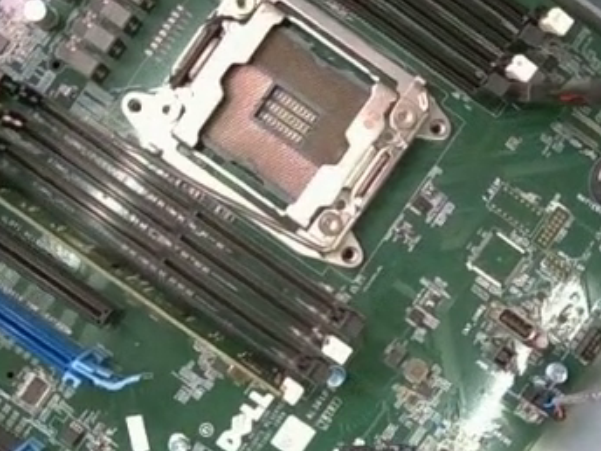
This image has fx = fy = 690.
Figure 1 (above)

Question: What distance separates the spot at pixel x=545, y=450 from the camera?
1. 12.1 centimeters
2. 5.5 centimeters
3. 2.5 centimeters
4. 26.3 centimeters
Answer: 4

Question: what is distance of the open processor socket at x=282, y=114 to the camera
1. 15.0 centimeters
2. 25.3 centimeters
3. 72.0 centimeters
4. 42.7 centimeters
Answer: 2

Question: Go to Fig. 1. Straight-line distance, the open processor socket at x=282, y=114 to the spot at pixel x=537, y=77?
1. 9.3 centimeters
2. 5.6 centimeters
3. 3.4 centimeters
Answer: 1

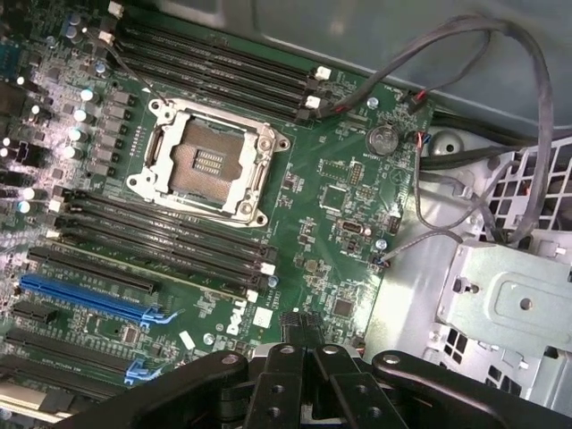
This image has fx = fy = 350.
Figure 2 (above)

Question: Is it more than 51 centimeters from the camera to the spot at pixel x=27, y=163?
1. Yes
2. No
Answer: 2

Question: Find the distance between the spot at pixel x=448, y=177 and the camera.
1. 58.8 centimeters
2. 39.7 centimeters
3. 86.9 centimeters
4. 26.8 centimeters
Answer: 4

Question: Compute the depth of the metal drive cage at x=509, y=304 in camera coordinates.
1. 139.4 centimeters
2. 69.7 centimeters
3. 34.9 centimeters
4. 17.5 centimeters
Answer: 4

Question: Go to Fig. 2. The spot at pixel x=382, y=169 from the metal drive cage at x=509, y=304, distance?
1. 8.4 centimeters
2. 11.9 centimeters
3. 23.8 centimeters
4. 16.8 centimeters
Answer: 2

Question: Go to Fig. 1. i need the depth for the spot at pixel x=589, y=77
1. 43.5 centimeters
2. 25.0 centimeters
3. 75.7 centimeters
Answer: 2

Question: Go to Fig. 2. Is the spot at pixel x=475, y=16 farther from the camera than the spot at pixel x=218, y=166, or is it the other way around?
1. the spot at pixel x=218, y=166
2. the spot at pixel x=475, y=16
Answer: 1

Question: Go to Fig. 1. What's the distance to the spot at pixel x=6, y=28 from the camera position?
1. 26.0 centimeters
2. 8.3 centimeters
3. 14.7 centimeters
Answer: 1

